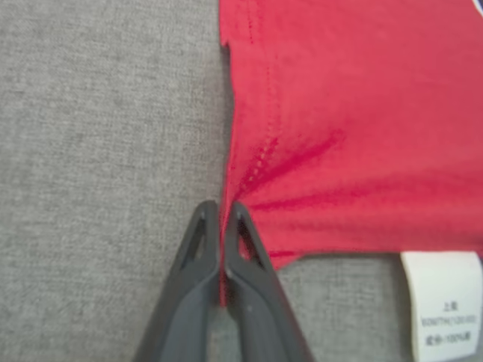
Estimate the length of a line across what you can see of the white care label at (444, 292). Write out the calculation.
Real span ≈ 2.9 cm
Opposite edges: (440, 252), (453, 360)
Apparent span = √((453 - 440)² + (360 - 252)²) = 109 px
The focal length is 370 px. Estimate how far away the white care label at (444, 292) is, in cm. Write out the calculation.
Distance from the camera = focal length · real span / apparent span = 370 · 2.9 / 109 = 9.8 cm
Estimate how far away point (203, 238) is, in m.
0.089
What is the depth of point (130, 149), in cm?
11.2
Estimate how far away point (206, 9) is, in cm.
15.1
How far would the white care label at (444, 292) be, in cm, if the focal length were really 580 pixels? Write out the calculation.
Distance from the camera = focal length · real span / apparent span = 580 · 2.9 / 109 = 15.4 cm
